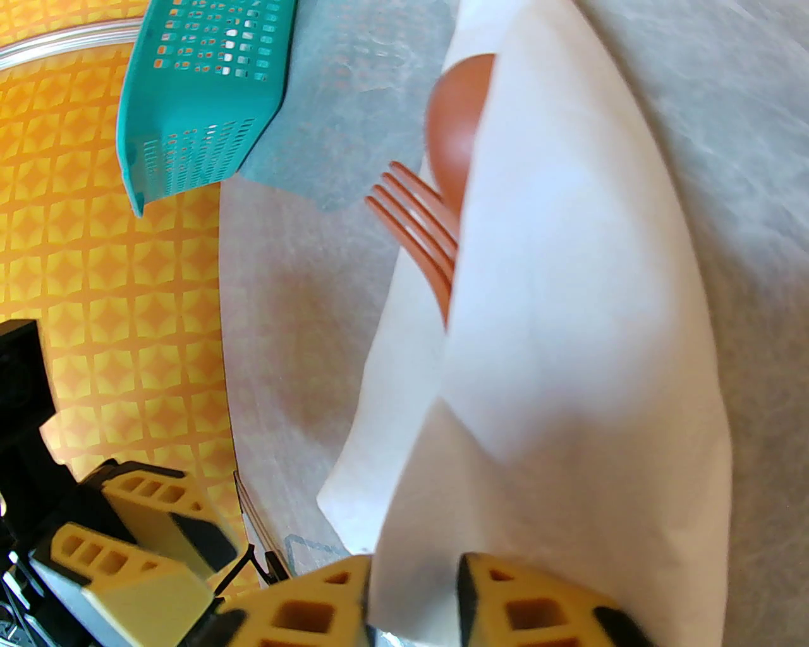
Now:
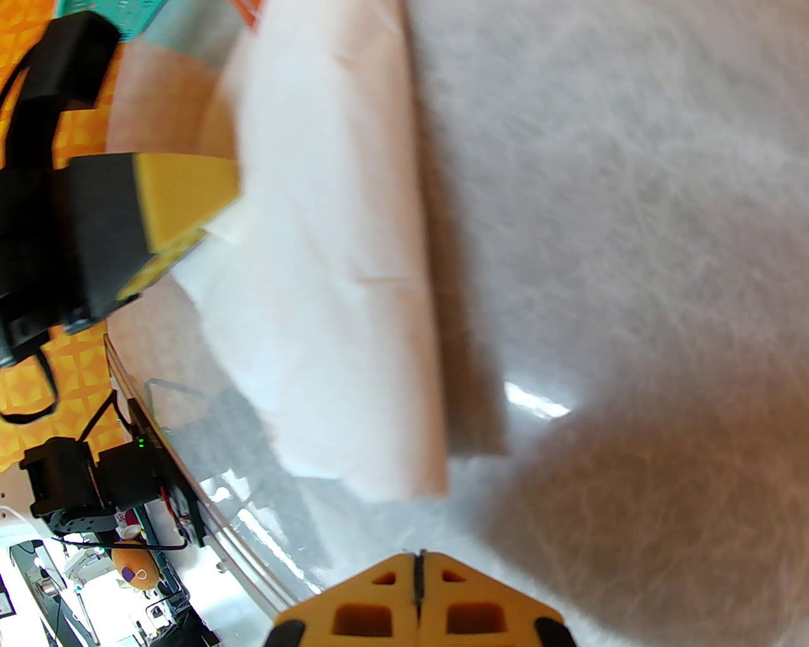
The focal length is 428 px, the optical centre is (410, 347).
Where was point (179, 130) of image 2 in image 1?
[312, 345]
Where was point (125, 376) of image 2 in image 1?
[261, 526]
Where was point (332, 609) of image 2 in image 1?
on the gripper
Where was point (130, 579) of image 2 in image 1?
out of view
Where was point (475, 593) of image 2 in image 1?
on the gripper
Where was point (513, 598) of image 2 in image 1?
on the gripper
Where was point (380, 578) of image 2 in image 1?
on the gripper
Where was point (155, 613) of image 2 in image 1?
out of view
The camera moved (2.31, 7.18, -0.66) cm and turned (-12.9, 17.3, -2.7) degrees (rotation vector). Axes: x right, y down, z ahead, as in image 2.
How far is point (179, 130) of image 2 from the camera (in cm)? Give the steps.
Same point in image 1: (312, 345)
Lens distortion: too large to triangulate
Estimated depth ≈ 18.2 cm
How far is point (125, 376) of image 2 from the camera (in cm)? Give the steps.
Same point in image 1: (261, 526)
Lens distortion: too large to triangulate
Estimated depth ≈ 41.3 cm
